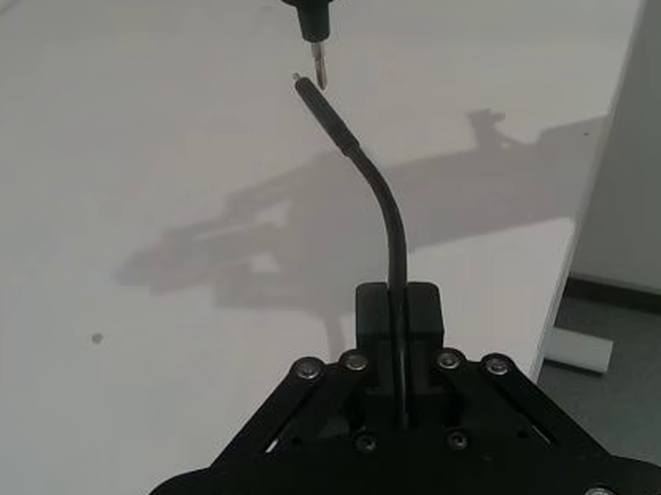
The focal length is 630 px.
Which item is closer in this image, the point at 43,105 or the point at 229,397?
the point at 229,397

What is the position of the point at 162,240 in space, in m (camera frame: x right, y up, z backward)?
(-0.084, 0.003, -0.324)

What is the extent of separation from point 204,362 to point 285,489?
0.551 ft

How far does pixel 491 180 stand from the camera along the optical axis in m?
0.304

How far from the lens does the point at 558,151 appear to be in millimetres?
307

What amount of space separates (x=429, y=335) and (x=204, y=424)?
0.418 ft

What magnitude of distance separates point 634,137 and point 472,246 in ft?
2.529

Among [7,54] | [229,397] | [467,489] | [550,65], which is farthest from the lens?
[7,54]

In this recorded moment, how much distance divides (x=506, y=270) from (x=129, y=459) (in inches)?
6.75

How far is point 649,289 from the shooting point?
110.5 centimetres

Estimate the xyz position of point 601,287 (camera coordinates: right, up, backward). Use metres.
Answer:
(0.528, -0.079, -1.180)

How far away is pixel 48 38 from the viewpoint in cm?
51.5

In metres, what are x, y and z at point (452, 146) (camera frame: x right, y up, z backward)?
(0.064, 0.053, -0.327)

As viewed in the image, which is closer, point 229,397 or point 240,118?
point 229,397

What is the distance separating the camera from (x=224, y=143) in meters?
0.368

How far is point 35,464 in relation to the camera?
0.259 meters

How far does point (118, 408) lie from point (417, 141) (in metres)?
0.195

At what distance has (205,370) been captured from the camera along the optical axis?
0.873ft

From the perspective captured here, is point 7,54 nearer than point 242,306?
No

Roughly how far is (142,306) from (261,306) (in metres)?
0.059

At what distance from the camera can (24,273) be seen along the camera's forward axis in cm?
32.9

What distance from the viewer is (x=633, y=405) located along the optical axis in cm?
100.3

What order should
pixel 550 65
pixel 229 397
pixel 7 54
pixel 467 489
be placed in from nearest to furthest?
pixel 467 489
pixel 229 397
pixel 550 65
pixel 7 54
